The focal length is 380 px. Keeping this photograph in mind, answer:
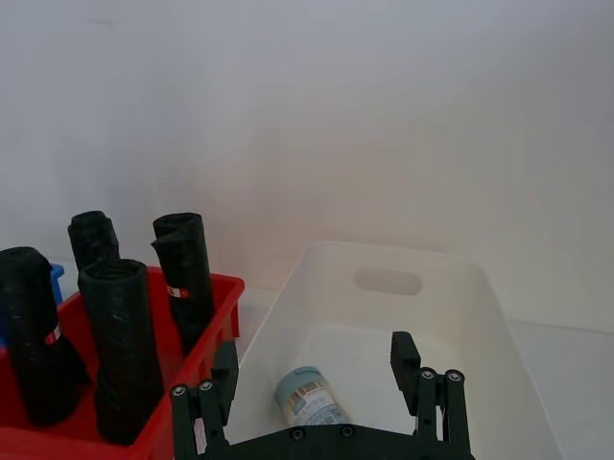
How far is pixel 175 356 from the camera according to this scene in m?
0.421

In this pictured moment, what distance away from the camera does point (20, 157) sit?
56.1 centimetres

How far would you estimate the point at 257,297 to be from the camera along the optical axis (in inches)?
21.45

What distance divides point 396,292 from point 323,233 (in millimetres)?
126

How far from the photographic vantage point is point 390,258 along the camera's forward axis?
43.9 cm

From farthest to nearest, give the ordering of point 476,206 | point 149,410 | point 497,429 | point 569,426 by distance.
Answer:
point 476,206
point 569,426
point 149,410
point 497,429

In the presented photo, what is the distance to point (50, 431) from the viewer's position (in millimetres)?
337

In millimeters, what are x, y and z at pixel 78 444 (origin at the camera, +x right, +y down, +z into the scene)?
(-153, 144, 251)

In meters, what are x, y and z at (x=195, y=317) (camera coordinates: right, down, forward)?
(-0.116, 0.092, 0.396)

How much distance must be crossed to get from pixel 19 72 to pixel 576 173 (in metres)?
0.710

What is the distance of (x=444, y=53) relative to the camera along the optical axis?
0.398m

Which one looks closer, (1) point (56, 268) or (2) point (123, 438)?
(2) point (123, 438)

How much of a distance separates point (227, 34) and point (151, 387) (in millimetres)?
381

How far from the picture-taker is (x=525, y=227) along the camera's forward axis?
45.0 centimetres

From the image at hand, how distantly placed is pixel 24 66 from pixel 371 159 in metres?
0.479

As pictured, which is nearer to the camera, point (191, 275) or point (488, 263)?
point (191, 275)

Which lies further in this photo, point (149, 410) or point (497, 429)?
point (149, 410)

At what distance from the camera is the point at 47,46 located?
0.486m

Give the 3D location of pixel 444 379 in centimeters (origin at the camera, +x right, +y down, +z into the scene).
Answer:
(5.2, 5.6, 14.1)

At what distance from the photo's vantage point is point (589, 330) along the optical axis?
483mm

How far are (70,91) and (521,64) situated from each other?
21.75 inches

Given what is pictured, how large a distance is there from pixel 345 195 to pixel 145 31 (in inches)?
12.44

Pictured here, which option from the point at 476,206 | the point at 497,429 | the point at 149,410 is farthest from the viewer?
the point at 476,206
